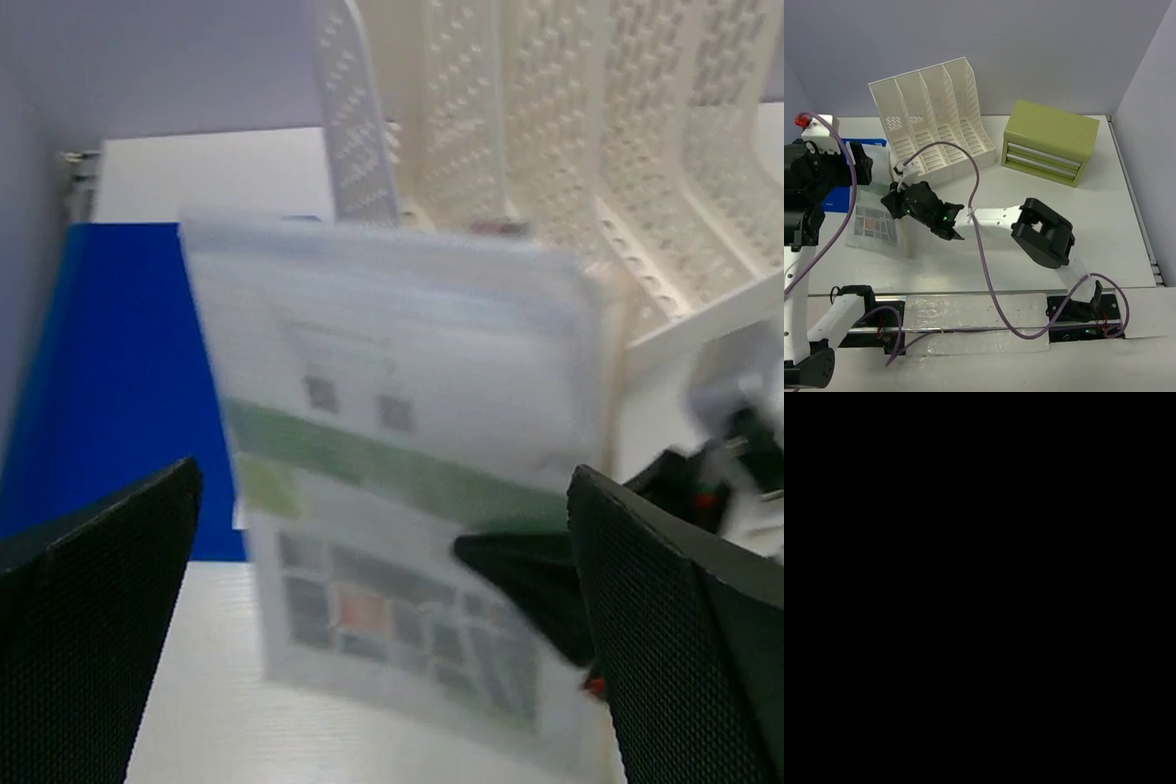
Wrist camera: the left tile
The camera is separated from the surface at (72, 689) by 9.4 cm.
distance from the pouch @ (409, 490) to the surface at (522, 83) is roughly 36.4 cm
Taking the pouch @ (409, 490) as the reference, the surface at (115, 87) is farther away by 29.6 cm.
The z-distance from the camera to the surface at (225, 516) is 48.8 cm.
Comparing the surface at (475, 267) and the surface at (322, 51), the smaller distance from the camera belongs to the surface at (475, 267).
